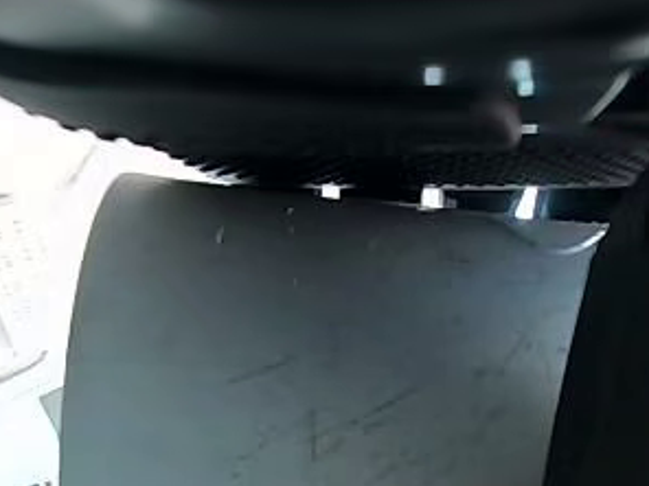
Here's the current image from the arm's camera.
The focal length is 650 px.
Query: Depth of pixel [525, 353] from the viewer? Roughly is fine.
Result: That's 7 centimetres.
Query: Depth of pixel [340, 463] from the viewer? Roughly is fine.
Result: That's 7 centimetres.
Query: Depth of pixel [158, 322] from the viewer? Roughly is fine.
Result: That's 8 centimetres.
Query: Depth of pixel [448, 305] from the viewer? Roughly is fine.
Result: That's 8 centimetres.
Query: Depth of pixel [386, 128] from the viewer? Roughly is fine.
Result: That's 6 centimetres.
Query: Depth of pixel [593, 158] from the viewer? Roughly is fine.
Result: That's 6 centimetres.
